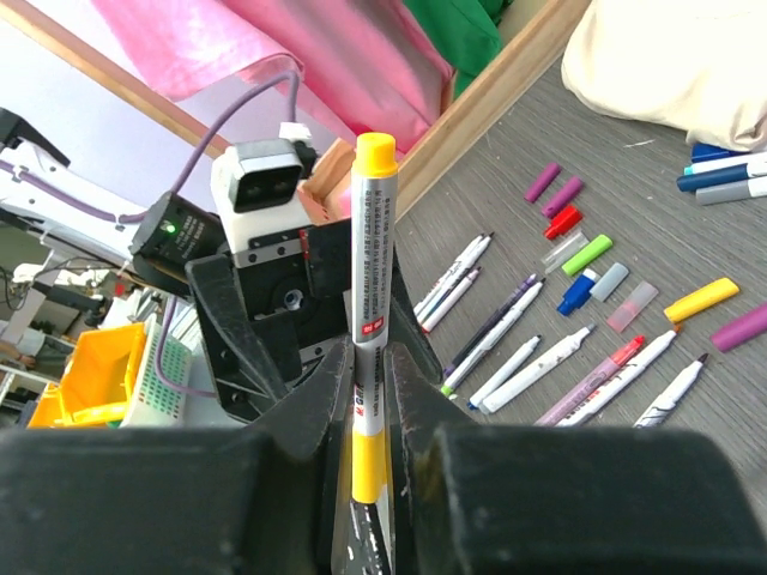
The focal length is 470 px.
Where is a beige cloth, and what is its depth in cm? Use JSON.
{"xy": [672, 62], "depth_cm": 36.2}
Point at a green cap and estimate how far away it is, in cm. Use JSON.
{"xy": [601, 244], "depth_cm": 36.9}
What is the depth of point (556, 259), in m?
0.401
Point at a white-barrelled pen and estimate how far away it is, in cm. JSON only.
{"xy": [664, 404], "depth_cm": 28.7}
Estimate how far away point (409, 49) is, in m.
0.618
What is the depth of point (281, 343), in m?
0.312
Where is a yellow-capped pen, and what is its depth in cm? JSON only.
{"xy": [374, 170], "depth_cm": 11.0}
